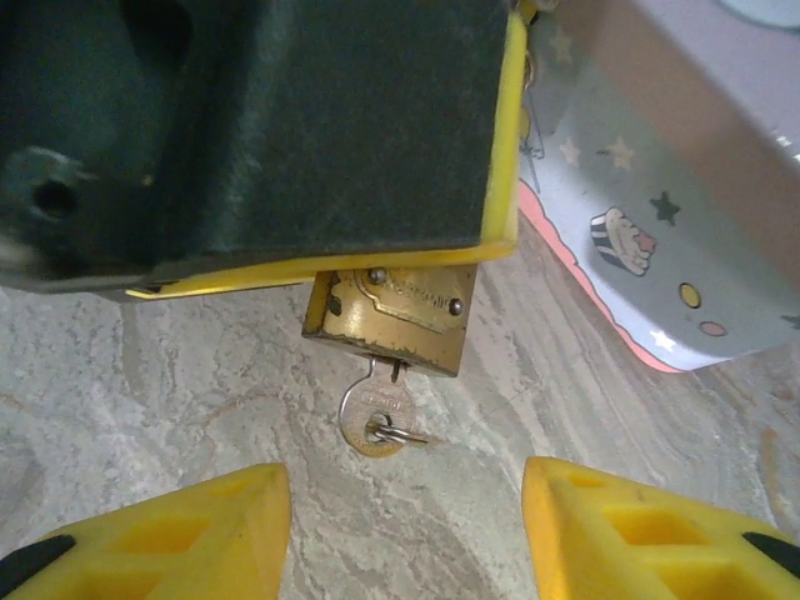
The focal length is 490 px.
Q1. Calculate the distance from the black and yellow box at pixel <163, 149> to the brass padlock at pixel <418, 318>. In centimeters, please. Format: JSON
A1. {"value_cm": 4.9}

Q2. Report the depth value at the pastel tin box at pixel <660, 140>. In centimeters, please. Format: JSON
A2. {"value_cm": 8.6}

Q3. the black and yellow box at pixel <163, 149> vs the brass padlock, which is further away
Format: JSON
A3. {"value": "brass padlock"}

